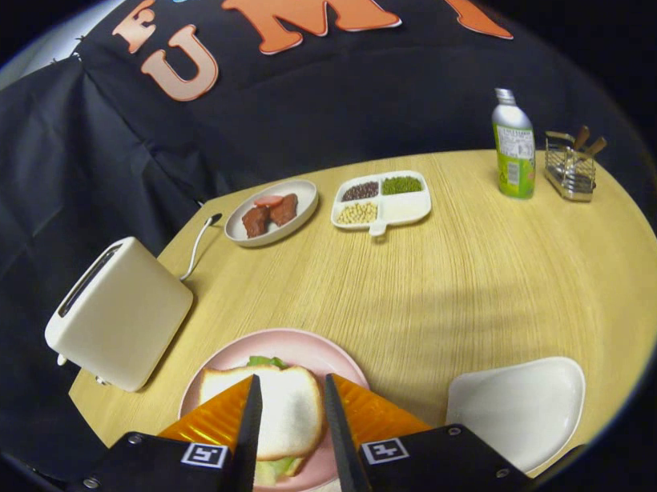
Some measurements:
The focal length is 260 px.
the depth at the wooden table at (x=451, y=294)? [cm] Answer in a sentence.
The depth is 26.5cm.
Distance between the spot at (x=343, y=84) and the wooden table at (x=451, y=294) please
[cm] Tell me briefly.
57.8cm or so.
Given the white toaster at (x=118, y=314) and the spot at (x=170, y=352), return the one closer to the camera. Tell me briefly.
Should be the white toaster at (x=118, y=314).
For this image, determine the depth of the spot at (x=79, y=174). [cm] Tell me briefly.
Maybe 63.9cm.
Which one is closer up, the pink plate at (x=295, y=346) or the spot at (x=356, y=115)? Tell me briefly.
Closer: the pink plate at (x=295, y=346)
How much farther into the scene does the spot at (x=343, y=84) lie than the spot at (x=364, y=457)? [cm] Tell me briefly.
Looks like 46.9cm.
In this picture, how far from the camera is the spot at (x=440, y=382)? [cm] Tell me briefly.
Close to 19.2cm.
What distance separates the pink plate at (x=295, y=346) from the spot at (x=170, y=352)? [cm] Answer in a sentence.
I get 23.1cm.
